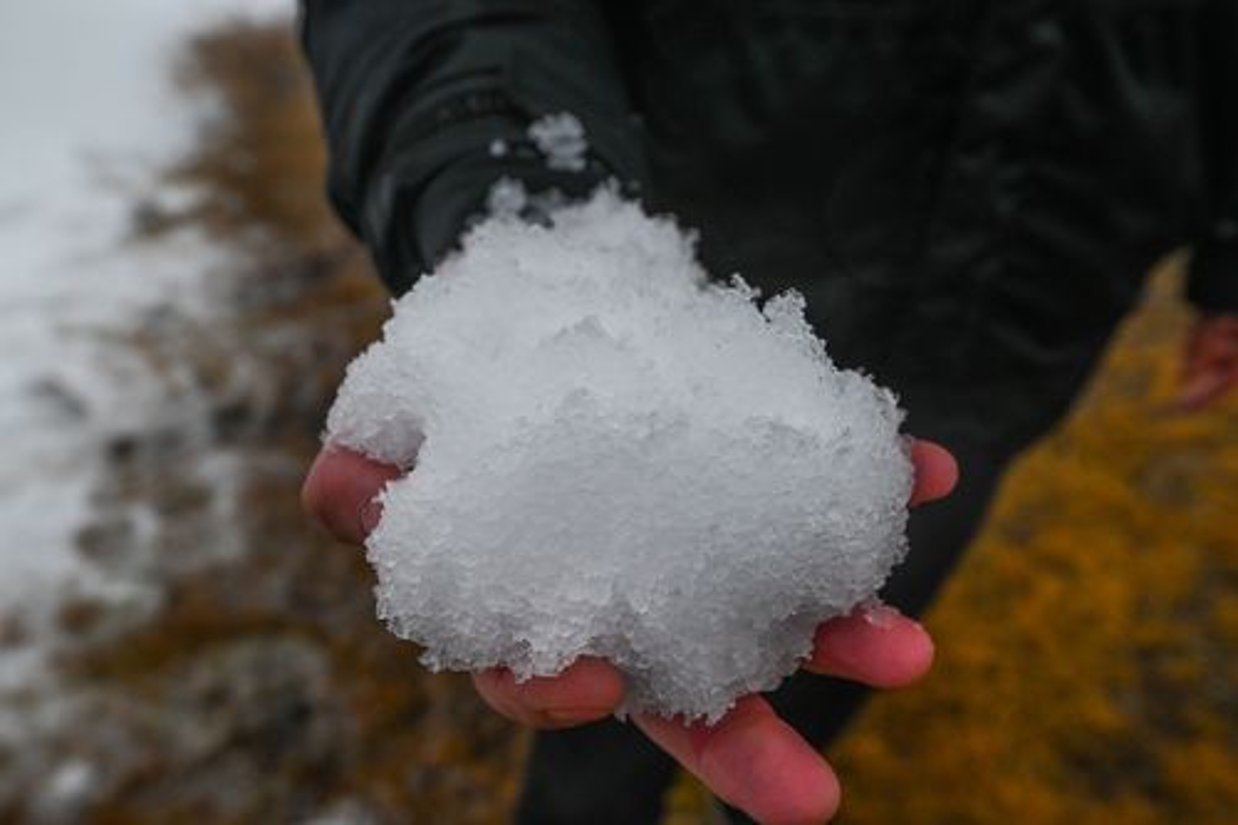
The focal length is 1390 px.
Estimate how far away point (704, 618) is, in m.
0.315
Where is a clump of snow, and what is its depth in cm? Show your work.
Pixel: (620, 464)
Endpoints: (352, 365), (892, 563)
Span in the image = √((892 - 352)² + (563 - 365)²) = 575 px
Real span ≈ 13.0 cm
Depth = focal length × real span / span in the image = 1390 × 13.0 / 575 = 31.4 cm
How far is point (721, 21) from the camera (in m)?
0.424
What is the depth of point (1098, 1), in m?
0.421
